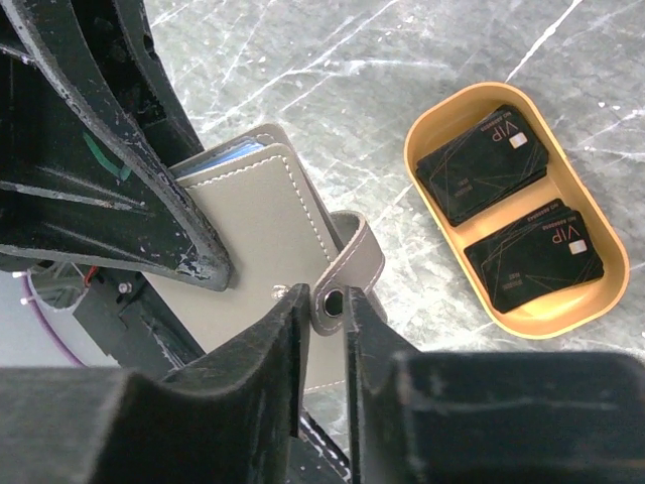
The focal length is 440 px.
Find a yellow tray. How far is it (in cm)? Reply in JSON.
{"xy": [562, 310], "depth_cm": 33.7}
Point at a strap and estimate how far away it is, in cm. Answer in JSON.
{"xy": [355, 269], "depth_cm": 15.8}
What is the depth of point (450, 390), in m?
0.03
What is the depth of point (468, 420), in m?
0.03
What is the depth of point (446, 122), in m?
0.35
